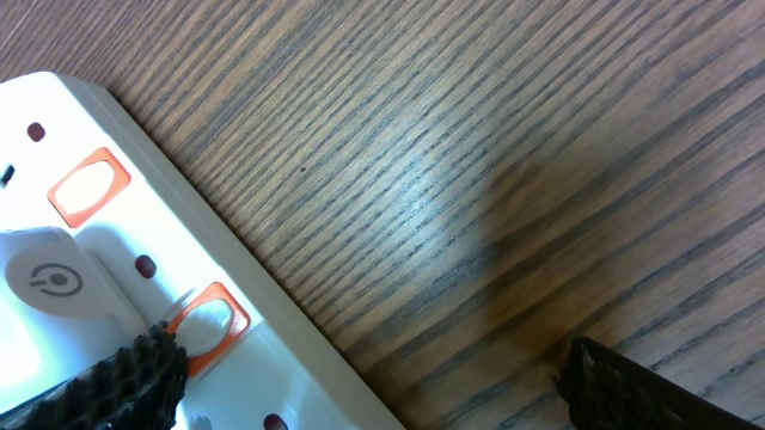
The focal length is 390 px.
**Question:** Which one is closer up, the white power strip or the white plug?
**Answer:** The white plug, by the look of it.

